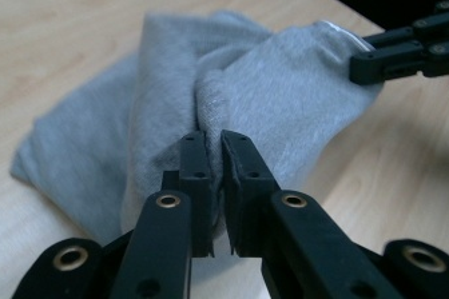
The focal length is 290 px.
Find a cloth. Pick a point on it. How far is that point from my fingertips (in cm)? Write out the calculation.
Where the fingertips would meet: pixel (209, 158), depth ≈ 11.4 cm
Cloth: pixel (88, 143), depth ≈ 18.9 cm
Ahead = object depth - fingertip depth = 18.9 - 11.4 = 7.5 cm
Right of the fingertips ≈ -7.2 cm
Down from the fingertips ≈ -0.5 cm
Straight-line distance = sqrt(ahead^2 + right^2 + down^2) = sqrt(7.5^2 + (-7.2)^2 + (-0.5)^2) = 10.4 cm
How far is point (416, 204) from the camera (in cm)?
23.3
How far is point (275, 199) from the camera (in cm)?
7.2
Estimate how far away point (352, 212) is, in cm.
21.3
